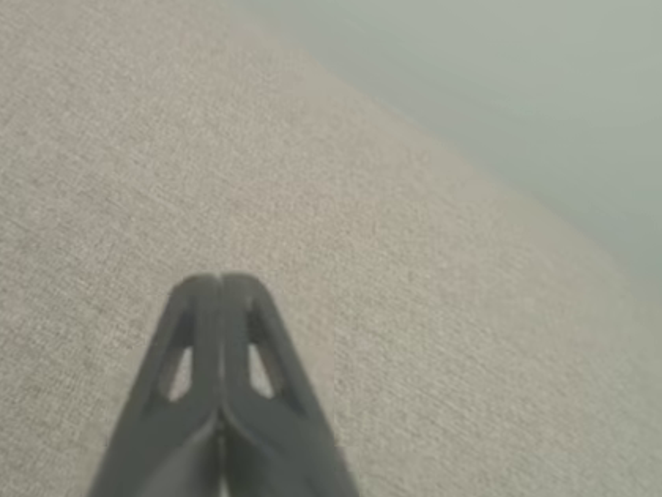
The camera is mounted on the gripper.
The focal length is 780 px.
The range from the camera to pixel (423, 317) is 333 mm.
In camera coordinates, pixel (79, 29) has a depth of 328 mm.
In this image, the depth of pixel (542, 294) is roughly 422 mm.
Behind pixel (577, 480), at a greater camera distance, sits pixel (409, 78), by 490 mm.
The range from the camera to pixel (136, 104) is 313 mm.
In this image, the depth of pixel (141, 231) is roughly 264 mm.
